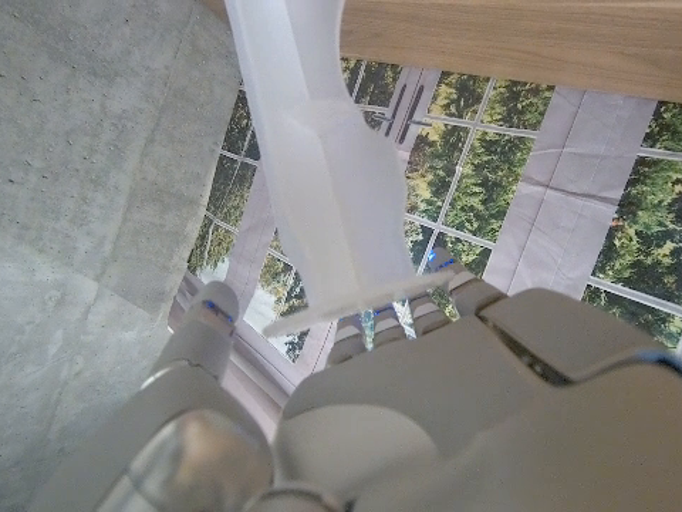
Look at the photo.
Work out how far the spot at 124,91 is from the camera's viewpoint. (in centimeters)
91.9
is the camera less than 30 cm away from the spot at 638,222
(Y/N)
N
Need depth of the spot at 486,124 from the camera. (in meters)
0.585
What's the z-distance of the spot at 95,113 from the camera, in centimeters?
89.4
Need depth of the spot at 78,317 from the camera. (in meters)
1.025
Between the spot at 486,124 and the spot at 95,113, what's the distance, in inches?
37.4
